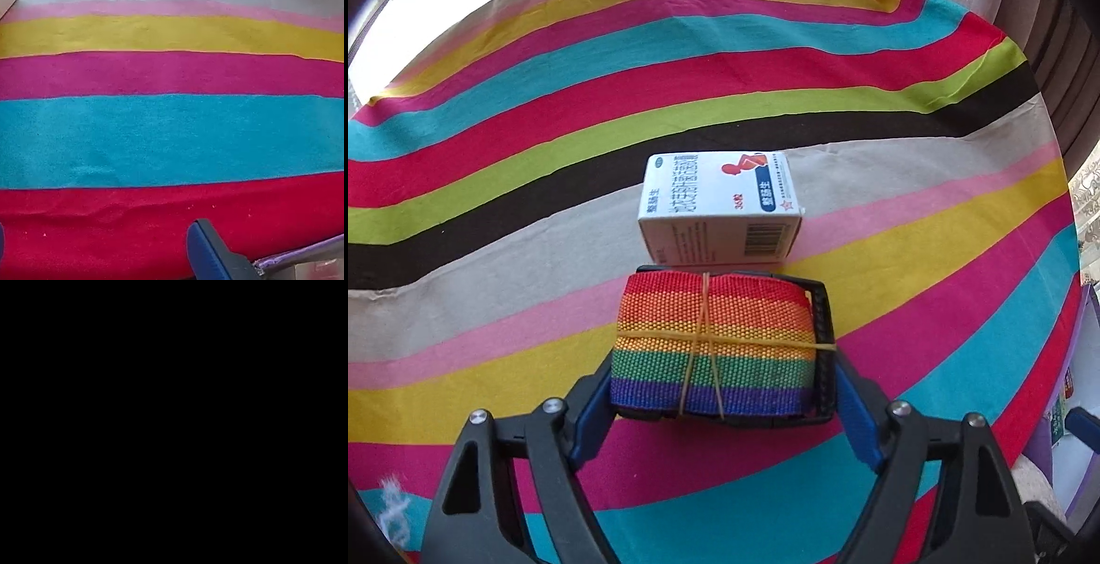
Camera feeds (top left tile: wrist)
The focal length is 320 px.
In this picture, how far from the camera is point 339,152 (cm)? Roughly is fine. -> 21
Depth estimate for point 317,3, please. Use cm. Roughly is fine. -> 31
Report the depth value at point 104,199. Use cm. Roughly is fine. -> 16
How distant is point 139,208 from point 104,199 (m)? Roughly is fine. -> 0.02
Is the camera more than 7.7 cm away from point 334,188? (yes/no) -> Yes
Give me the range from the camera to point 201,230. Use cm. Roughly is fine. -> 11
